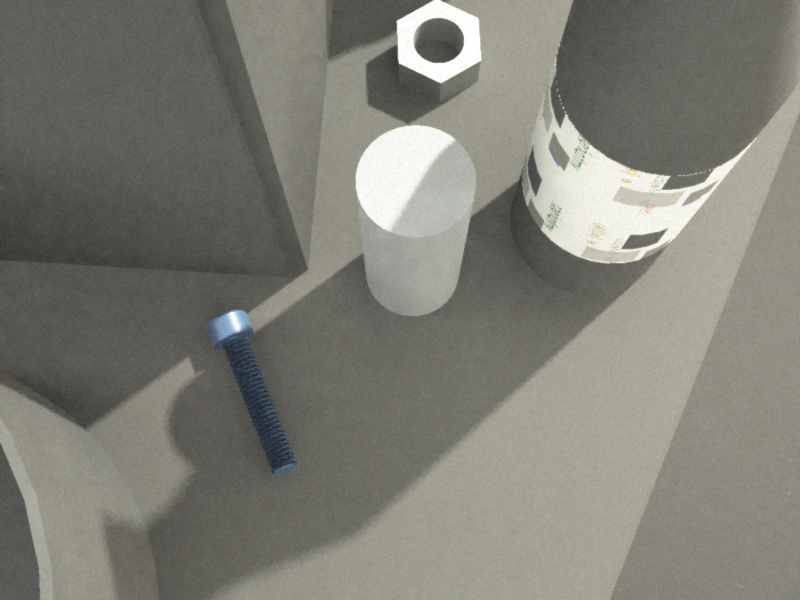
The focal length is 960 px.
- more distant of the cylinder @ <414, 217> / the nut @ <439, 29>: The nut
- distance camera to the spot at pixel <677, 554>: 114 centimeters
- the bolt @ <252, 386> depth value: 35 centimeters
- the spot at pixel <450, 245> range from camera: 30 centimeters
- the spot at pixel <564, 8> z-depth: 40 centimeters
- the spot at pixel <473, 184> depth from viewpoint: 28 centimeters
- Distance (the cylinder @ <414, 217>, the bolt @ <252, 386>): 10 centimeters
